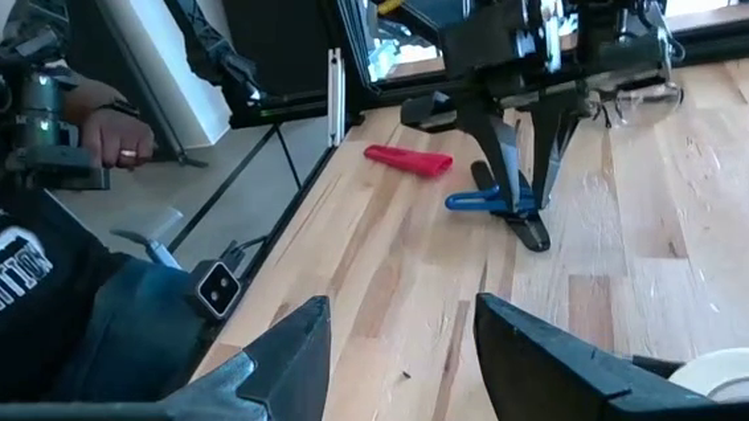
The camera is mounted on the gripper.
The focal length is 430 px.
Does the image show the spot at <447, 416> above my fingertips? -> No.
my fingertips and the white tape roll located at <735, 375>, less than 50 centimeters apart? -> Yes.
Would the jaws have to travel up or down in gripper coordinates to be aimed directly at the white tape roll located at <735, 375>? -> Down.
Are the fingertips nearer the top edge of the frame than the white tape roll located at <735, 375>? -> Yes.
